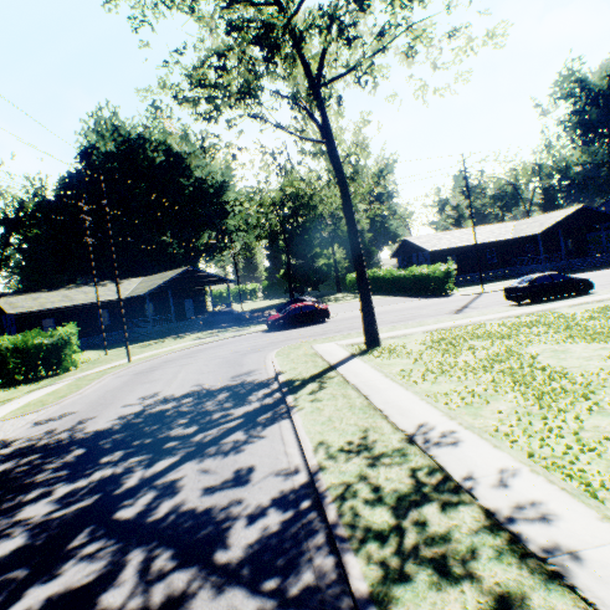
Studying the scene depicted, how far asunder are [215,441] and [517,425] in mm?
6710

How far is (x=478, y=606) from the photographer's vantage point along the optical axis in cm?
424

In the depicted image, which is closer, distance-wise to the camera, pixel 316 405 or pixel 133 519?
pixel 133 519

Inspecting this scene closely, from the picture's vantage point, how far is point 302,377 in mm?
14490

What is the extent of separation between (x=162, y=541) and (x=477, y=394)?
307 inches

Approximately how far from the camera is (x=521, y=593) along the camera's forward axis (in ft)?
14.2

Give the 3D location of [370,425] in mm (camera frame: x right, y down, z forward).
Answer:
(1463, 2695, 9205)

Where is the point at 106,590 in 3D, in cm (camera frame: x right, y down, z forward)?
(-259, 370, 529)

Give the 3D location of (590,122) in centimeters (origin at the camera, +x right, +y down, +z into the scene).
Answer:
(5600, -3603, 7848)

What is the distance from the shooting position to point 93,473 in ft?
29.4

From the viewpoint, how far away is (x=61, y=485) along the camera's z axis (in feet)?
28.2

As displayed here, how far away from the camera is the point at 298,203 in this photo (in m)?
50.0

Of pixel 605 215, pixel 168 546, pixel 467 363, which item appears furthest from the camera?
pixel 605 215

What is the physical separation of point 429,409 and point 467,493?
359cm

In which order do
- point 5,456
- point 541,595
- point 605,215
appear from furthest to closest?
1. point 605,215
2. point 5,456
3. point 541,595

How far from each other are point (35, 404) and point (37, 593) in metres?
13.6

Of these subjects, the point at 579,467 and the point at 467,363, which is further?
the point at 467,363

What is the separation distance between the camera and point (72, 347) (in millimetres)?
24867

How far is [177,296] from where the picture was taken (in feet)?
152

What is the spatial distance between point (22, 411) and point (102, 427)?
5948 mm

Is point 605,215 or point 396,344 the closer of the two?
point 396,344

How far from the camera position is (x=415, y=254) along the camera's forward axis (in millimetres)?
50310

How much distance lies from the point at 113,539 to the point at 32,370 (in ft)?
73.6
